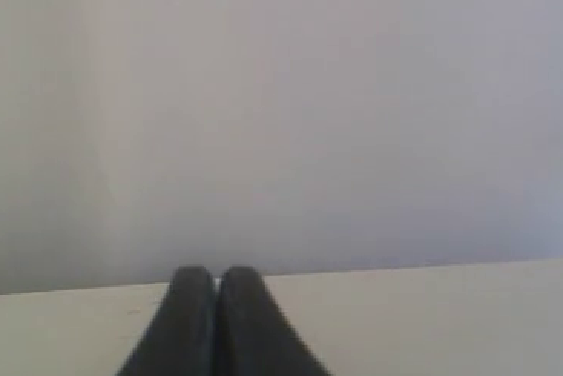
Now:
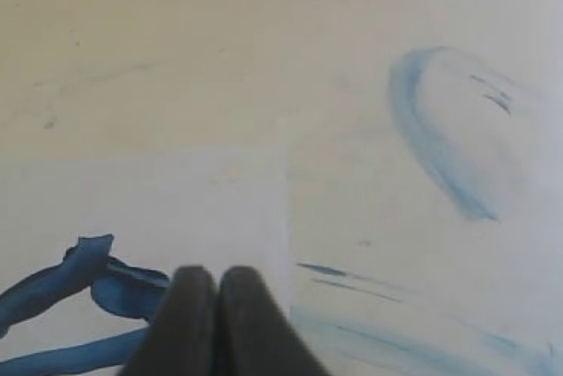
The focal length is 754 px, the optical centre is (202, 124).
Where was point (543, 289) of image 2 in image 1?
out of view
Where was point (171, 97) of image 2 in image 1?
out of view
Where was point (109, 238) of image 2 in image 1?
out of view
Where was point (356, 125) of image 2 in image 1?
out of view
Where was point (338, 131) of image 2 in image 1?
out of view
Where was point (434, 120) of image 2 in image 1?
out of view
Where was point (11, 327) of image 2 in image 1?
out of view
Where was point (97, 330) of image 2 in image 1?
out of view
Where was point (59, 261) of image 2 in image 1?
out of view
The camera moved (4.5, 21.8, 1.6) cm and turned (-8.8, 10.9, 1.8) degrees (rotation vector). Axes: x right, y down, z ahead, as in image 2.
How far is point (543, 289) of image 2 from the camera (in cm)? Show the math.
In image 1: out of view, so can't triangulate
Depth by eye ≈ 31.0 cm
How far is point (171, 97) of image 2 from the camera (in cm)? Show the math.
In image 1: out of view, so can't triangulate
Depth by eye ≈ 46.8 cm
